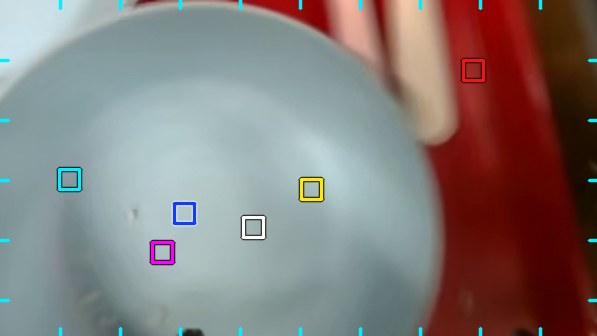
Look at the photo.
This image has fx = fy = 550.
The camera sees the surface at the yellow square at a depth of 7 inches.
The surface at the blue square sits 7 inches from the camera.
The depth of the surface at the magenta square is 7 inches.
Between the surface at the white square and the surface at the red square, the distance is 4 inches.
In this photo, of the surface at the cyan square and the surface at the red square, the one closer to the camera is the surface at the cyan square.
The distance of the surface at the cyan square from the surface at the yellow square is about 3 inches.
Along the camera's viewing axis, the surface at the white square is 7 inches out.
